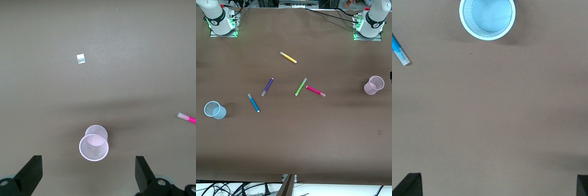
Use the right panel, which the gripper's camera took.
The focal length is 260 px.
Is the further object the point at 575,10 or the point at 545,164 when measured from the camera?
the point at 545,164

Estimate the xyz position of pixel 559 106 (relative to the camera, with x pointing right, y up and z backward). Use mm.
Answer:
(151, -19, -561)

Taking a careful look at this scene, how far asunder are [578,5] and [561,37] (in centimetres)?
6.9

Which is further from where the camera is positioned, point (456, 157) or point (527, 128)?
point (456, 157)

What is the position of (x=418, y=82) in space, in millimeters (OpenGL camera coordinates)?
(-149, 34, -575)

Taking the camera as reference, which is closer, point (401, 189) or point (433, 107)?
point (401, 189)

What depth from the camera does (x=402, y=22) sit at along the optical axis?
1.760 feet

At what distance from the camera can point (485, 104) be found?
22.69 inches

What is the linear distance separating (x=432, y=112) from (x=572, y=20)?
0.354 meters

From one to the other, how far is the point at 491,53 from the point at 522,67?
2.76 inches

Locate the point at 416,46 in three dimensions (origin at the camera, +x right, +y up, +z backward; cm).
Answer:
(-14.9, 10.6, -54.9)

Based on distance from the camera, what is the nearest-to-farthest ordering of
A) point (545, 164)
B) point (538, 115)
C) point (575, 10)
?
point (575, 10) → point (538, 115) → point (545, 164)

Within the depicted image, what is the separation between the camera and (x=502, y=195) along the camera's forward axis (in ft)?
2.133

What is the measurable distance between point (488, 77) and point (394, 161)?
302 mm

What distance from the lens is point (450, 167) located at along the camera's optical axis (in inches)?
25.11

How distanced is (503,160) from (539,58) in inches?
9.91

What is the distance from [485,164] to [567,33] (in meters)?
0.348

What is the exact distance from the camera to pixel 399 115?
1.985ft

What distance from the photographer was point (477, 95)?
571 millimetres

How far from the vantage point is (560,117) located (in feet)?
1.868

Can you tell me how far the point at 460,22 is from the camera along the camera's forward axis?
524 millimetres

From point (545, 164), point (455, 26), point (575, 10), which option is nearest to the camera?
point (575, 10)

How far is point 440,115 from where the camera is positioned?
59.5 cm
